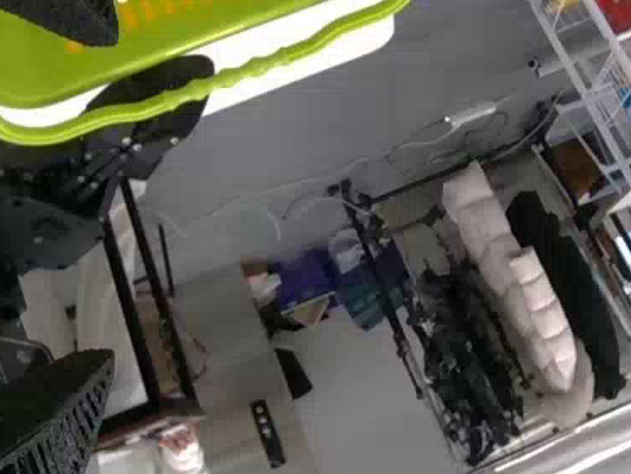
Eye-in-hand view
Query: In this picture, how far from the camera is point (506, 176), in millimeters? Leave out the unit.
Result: 3869
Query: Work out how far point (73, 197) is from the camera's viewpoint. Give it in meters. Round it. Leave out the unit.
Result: 0.44
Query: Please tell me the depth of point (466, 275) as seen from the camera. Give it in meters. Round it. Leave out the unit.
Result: 3.47
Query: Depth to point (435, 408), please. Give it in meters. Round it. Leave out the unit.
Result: 3.29
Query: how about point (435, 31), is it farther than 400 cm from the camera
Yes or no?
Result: No
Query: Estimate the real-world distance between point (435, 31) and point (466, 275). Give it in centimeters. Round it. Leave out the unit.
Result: 146
